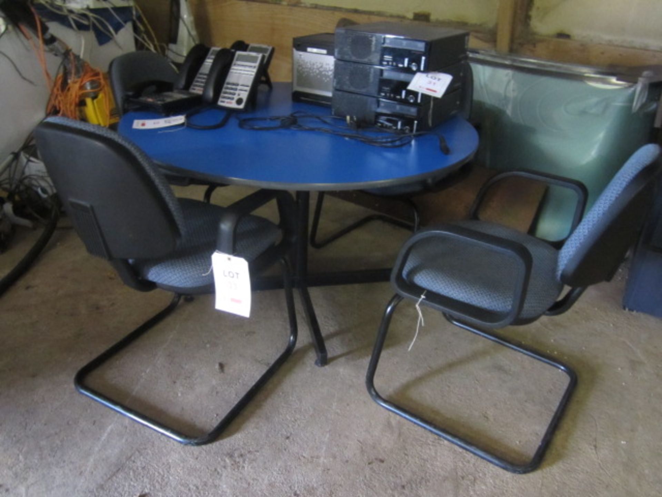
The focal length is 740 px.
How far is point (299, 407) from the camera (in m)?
1.79
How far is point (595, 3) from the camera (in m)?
2.24
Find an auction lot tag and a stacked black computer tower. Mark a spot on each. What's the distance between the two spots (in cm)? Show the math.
Auction lot tag: pixel (231, 283), depth ≈ 152.4 cm
Stacked black computer tower: pixel (394, 69), depth ≈ 175.8 cm
Gap across the image ≈ 61.4 cm
Depth gap = 175.8 - 152.4 = 23.4 cm
Straight-line distance = sqrt(gap across the image^2 + depth gap^2) = sqrt(61.4^2 + 23.4^2) = 65.7 cm
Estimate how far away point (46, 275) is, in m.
2.24
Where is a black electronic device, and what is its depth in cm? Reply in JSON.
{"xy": [401, 46], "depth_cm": 173.2}
